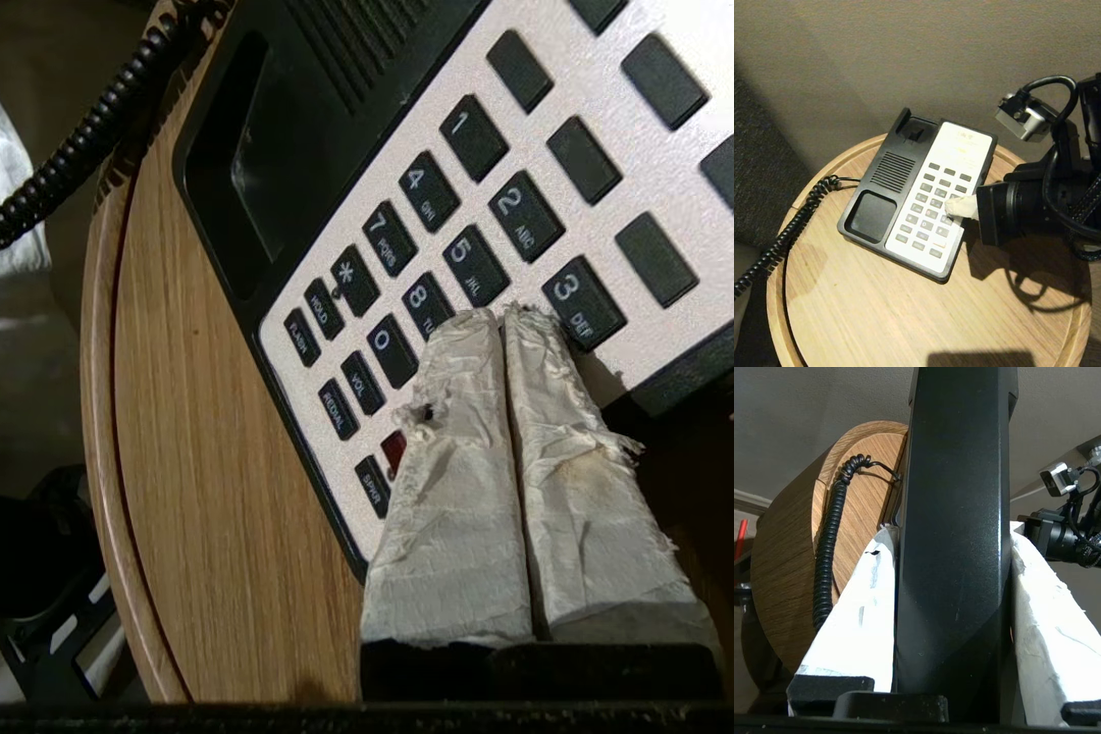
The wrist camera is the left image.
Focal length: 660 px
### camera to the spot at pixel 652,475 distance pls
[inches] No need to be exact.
6

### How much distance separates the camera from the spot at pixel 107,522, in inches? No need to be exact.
12

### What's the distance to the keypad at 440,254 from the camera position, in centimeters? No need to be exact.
14

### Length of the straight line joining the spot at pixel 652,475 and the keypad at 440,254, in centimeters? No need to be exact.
7

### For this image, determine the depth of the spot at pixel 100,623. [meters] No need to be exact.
0.51

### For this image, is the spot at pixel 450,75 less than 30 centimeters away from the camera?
Yes

